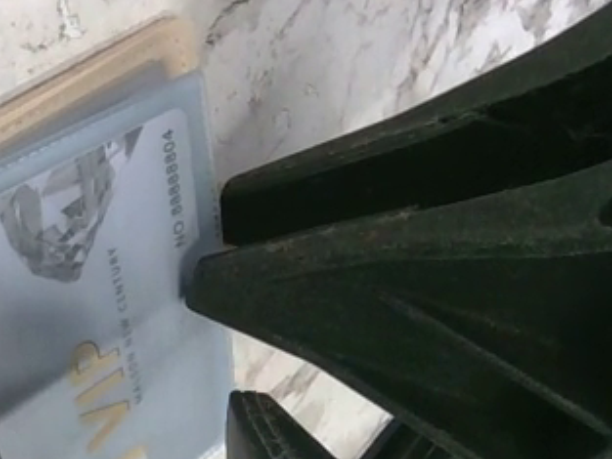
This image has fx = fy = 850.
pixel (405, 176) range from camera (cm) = 17.4
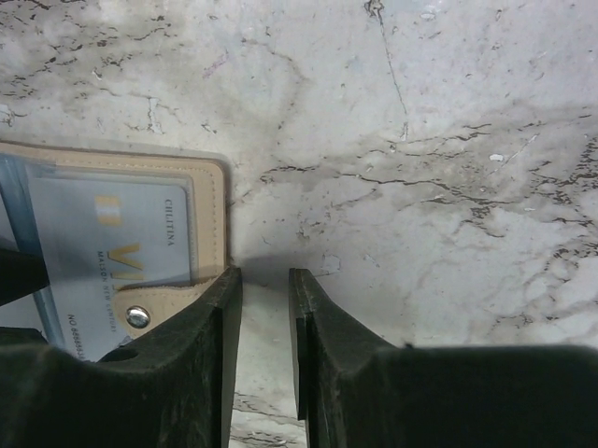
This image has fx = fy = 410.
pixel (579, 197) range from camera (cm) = 12.6
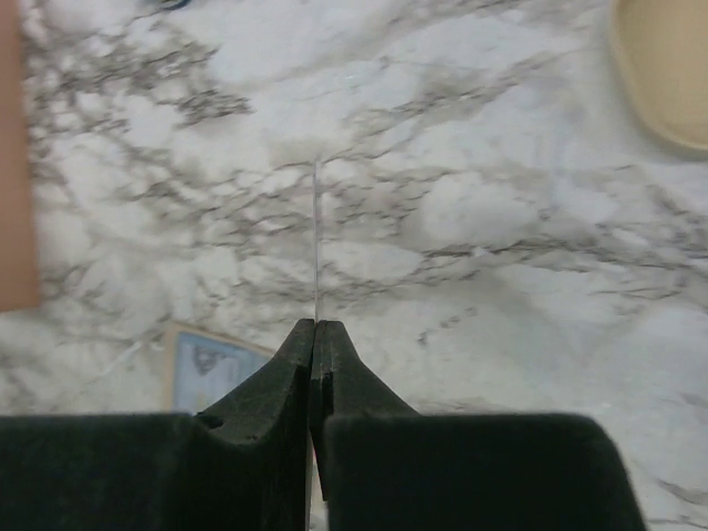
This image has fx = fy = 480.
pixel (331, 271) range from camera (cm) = 32.9
